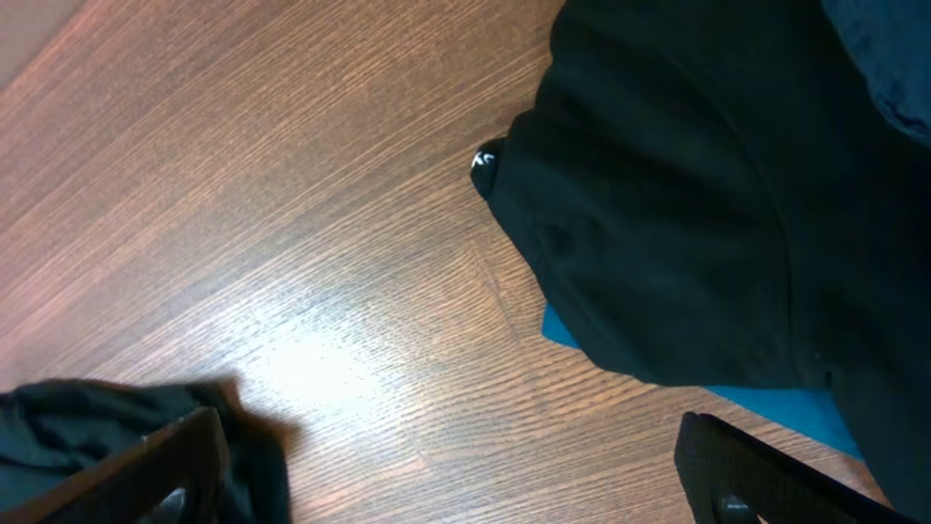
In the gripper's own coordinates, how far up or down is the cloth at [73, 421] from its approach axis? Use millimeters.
down 177 millimeters

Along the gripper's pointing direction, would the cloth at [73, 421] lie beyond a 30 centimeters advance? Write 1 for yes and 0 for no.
0

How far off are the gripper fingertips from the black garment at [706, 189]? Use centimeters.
14.9 centimeters

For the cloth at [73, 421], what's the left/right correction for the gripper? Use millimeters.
left 284 millimeters

